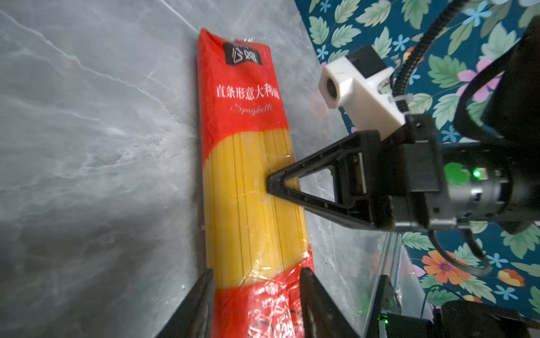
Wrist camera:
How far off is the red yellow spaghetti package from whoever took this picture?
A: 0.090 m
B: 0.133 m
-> B
